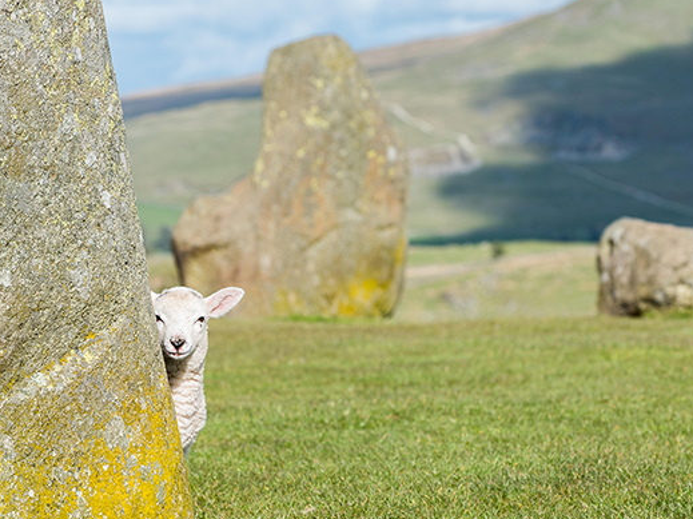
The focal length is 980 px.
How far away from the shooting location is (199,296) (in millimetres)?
6545

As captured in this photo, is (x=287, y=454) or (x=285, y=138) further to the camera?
(x=285, y=138)

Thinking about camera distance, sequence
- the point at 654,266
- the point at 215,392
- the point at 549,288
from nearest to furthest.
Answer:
the point at 215,392
the point at 654,266
the point at 549,288

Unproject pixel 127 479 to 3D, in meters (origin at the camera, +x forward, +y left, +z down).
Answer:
(4.81, 1.08, 1.09)

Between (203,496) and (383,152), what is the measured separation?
58.5 feet

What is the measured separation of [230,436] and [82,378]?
16.5ft

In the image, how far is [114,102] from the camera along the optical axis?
5.11 meters

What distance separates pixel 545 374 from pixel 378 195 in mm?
11726

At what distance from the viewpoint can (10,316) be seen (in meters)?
4.63

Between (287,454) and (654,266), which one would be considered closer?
(287,454)

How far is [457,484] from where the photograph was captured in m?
7.38

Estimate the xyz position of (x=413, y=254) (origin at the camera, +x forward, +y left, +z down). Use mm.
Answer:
(67918, -4643, -371)

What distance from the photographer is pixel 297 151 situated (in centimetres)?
2416

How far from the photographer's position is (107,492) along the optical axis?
4.74 m

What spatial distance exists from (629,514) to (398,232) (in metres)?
18.5

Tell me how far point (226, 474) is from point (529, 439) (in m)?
2.82

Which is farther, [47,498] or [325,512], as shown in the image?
[325,512]

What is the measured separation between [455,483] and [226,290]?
2325mm

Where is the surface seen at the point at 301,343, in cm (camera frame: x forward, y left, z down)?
(1709, 80, 147)

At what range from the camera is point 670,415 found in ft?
32.6

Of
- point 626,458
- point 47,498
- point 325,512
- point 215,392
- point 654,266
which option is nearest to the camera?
point 47,498

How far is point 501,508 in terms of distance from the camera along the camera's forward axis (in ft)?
22.0

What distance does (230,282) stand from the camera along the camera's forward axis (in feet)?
78.5
